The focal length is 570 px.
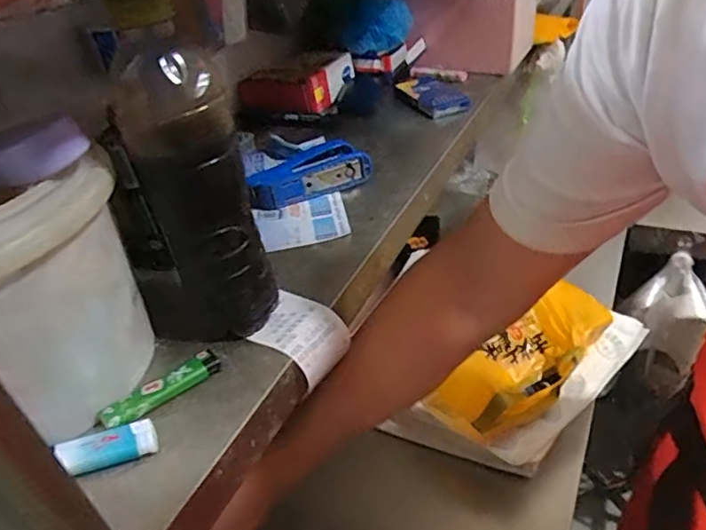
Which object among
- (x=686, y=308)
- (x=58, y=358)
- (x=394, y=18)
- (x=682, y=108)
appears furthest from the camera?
(x=686, y=308)

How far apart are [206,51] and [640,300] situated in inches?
32.54

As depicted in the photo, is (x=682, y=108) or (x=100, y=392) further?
(x=100, y=392)

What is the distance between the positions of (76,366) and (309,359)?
0.146m

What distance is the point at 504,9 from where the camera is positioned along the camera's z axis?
778 mm

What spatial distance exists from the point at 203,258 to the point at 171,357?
84 millimetres

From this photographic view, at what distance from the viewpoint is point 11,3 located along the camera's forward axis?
183 mm

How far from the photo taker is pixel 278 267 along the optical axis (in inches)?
19.11

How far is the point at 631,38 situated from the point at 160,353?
349mm

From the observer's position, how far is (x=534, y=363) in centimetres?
66.6

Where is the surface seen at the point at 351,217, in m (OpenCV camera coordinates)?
(-0.001, -0.043, 0.533)

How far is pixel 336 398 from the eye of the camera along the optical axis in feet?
1.451

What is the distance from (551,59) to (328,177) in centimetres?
56.9

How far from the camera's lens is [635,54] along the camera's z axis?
0.864 feet

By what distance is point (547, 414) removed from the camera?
614 mm

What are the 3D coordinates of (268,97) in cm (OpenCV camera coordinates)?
(-10.4, -20.7, 72.1)

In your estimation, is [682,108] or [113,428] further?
[113,428]

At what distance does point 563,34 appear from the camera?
91.2cm

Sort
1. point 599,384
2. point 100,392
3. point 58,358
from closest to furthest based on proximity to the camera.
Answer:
point 58,358
point 100,392
point 599,384

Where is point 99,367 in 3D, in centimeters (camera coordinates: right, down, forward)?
(-15.9, 6.5, 36.6)

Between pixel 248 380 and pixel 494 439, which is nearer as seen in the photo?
pixel 248 380

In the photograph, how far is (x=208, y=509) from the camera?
1.117ft

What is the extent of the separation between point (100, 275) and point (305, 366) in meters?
0.146
